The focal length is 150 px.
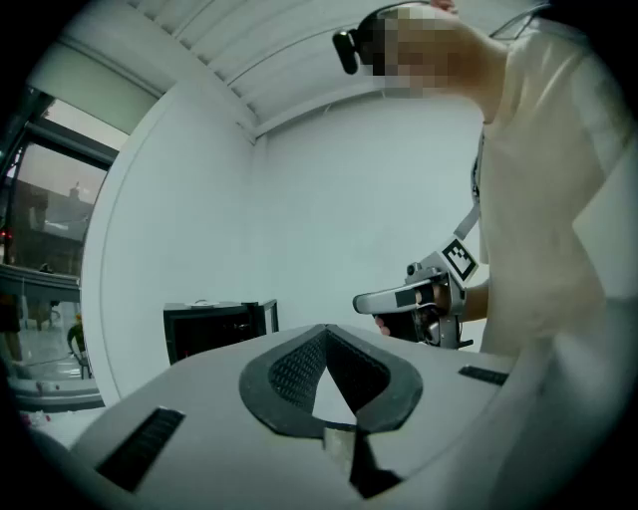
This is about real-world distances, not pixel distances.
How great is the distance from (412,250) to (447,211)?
13.30 inches

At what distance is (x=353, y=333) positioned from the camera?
94mm

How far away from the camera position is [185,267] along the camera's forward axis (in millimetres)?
679

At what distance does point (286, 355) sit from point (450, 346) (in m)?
0.237

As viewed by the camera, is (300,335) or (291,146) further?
(291,146)

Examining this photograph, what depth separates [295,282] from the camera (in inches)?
37.22

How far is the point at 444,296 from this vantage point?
0.179 metres

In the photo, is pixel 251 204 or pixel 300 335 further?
pixel 251 204

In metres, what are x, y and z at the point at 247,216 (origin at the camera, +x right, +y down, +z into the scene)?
(-0.618, -0.317, 1.145)

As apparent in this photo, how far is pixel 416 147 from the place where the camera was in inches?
32.77

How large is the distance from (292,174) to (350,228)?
650 mm

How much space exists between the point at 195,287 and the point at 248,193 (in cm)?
87.5

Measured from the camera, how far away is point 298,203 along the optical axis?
3.372 ft

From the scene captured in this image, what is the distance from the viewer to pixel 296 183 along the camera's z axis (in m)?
1.061

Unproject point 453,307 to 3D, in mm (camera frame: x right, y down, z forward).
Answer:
(179, 72, 163)

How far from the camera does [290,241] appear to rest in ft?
3.279

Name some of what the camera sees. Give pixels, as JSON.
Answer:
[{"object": "fridge", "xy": [213, 334]}]
